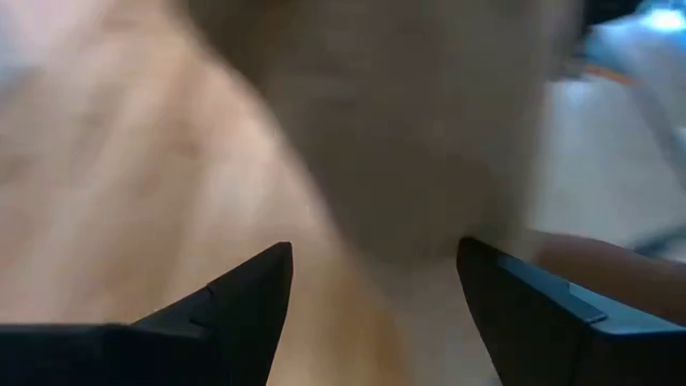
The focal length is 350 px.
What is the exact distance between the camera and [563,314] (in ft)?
0.208

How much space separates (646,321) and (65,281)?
311 mm

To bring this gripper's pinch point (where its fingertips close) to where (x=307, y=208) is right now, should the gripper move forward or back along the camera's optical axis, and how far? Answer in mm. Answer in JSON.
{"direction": "forward", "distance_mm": 210}

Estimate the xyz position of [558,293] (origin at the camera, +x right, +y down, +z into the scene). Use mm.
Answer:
(44, 20, 70)

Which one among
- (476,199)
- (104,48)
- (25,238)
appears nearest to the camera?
(476,199)

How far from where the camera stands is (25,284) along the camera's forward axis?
23.4 cm

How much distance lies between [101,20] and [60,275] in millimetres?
288

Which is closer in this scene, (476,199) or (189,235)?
(476,199)

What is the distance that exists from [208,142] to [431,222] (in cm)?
27.7

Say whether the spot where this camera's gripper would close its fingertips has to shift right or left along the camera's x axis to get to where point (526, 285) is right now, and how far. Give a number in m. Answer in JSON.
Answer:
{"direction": "right", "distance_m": 0.029}

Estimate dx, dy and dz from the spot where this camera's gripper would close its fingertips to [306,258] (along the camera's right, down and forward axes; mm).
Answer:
(-44, 34, 186)

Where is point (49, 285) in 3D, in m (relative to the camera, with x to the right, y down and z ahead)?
(-0.205, 0.062, 0.238)

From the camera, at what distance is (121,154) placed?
0.302 meters

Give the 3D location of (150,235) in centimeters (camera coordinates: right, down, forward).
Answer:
(-15.5, 3.1, 27.3)

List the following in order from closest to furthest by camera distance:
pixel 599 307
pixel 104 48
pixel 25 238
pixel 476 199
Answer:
pixel 599 307
pixel 476 199
pixel 25 238
pixel 104 48

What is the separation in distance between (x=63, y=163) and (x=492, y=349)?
0.341 metres

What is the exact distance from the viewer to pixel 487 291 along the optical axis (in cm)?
8.9

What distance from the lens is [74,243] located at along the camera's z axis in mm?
255

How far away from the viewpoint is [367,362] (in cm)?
26.8

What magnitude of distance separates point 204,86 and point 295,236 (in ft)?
0.648

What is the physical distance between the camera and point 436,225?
117mm

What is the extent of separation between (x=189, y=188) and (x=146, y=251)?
0.064 metres

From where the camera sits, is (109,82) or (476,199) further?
(109,82)

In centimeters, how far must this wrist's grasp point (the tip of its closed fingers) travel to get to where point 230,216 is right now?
22.0

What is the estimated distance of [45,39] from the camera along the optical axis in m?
0.341

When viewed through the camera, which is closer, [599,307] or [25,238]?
[599,307]

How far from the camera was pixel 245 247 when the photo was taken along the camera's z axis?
289 millimetres
